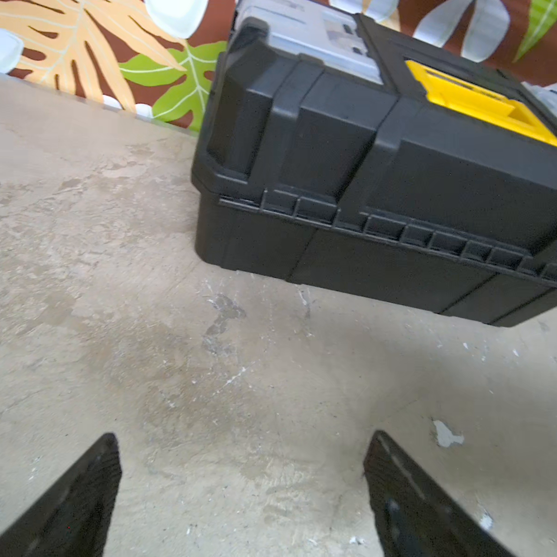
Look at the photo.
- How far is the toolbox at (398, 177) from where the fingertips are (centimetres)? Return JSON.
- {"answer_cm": 20}
